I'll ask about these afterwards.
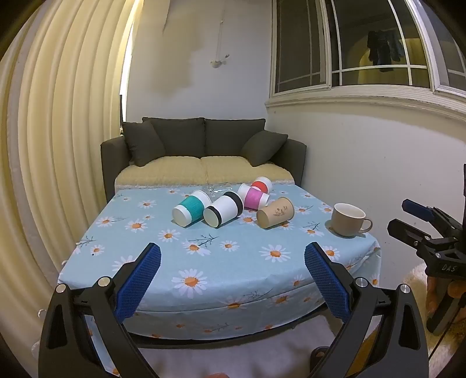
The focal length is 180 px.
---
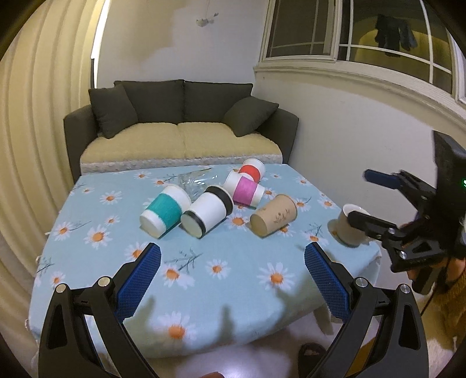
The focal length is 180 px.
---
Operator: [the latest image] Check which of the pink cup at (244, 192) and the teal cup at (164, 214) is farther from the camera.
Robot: pink cup
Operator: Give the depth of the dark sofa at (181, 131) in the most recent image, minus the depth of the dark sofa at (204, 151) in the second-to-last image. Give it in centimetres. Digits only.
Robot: -47.1
